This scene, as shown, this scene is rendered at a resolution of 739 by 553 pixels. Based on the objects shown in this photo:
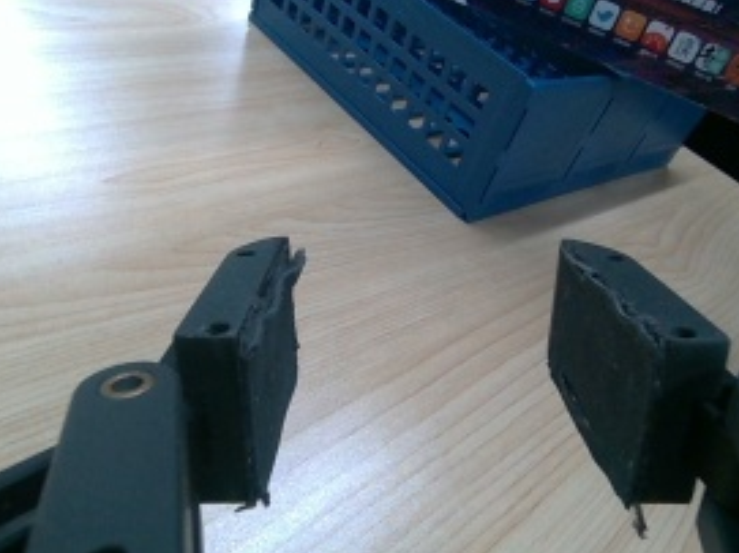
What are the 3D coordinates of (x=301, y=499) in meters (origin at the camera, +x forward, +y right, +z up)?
(0.197, -0.023, -0.075)

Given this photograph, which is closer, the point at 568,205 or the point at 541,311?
the point at 541,311

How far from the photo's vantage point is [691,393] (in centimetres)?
7.6

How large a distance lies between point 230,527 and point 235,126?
23.7 centimetres

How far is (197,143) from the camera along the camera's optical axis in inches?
12.95

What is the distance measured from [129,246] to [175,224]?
0.03m

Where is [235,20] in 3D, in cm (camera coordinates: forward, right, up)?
(45.4, -10.0, 19.3)

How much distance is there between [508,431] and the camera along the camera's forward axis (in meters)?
0.24

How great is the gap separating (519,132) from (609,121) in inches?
3.55

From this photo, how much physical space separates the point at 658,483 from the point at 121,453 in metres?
0.07

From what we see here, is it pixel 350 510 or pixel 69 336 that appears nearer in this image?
pixel 350 510

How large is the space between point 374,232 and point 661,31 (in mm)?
181

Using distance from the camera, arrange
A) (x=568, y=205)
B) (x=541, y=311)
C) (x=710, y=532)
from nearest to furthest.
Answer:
1. (x=710, y=532)
2. (x=541, y=311)
3. (x=568, y=205)

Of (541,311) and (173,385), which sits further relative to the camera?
(541,311)

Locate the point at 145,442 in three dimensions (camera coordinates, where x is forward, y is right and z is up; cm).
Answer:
(6.4, -2.4, -1.8)

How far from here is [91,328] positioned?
0.23m

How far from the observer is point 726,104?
0.30 metres

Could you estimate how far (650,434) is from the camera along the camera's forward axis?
7.8 centimetres

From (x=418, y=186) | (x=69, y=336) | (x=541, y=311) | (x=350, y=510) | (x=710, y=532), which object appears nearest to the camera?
(x=710, y=532)

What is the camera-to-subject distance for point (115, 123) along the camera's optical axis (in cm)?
32.1

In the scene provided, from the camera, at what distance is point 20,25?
366 millimetres

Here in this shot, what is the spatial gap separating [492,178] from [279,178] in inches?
4.56

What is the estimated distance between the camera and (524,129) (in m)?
0.31
